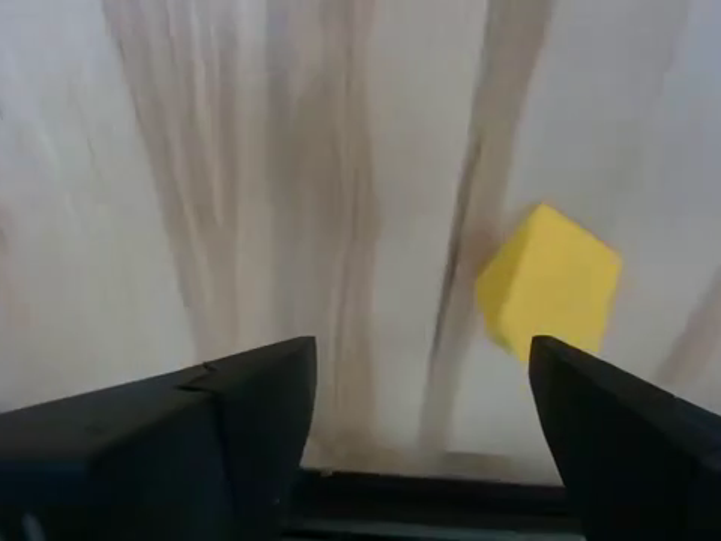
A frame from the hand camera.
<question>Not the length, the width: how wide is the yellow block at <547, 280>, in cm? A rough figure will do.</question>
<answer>4</answer>
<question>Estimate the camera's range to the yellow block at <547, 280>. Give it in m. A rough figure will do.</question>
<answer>0.13</answer>
